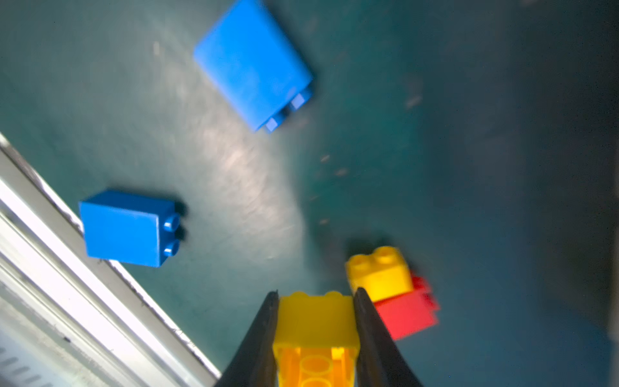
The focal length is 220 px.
Horizontal move in the image needed to bring the red lego seen at 407,311 to the blue brick seen at 130,223: left.
If the robot picked up the yellow brick seen at 379,272, it would carry it to the blue brick seen at 130,223 by moving it to the left in the frame.
The vertical direction in the picture that takes the red lego seen at 407,311 to the blue brick seen at 130,223 is up.
